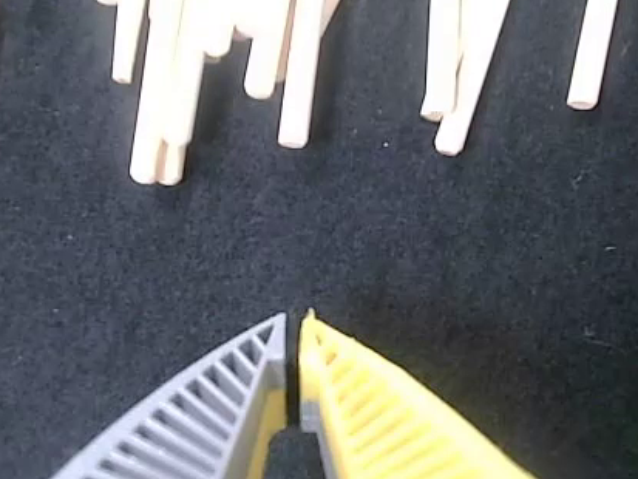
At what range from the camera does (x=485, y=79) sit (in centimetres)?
14.9

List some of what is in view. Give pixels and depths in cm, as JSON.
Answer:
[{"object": "chopsticks", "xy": [238, 3], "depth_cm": 14.6}]

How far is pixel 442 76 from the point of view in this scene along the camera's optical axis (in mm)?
146

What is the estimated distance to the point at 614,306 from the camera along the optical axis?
0.141 metres

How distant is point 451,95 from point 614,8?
0.039 m

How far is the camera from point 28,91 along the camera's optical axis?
0.157 meters

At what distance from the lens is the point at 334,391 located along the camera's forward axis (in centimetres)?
11.1

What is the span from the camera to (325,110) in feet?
0.496

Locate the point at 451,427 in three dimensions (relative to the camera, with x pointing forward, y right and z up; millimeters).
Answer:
(98, 18, -26)

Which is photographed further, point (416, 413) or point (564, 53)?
point (564, 53)

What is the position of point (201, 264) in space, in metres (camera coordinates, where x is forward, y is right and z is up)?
(0.149, -0.025, -0.005)

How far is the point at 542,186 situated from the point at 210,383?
7.9 centimetres

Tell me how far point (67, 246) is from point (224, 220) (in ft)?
0.113

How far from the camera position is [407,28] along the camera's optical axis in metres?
0.152

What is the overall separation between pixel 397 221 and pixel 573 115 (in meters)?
0.043

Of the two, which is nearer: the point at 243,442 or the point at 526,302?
the point at 243,442

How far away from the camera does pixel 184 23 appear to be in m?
0.147
